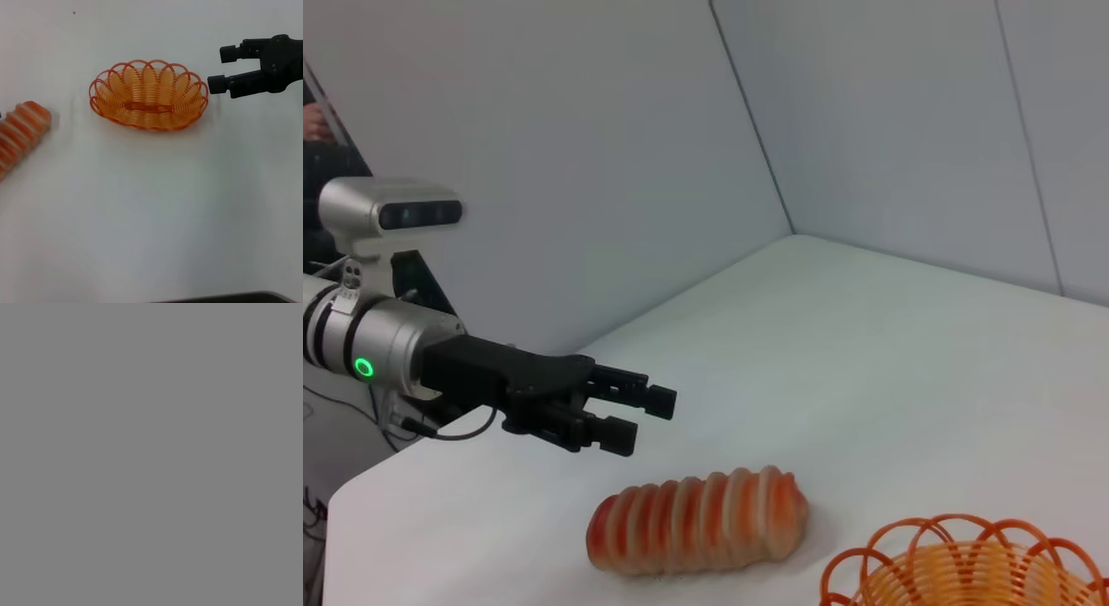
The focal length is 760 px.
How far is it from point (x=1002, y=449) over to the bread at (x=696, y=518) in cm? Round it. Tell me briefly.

~21 centimeters

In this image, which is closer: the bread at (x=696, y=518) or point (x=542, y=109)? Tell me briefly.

Should be the bread at (x=696, y=518).

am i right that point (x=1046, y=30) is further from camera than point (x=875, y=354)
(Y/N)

N

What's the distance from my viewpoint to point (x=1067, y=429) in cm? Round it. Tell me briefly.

I'd say 50 centimeters.

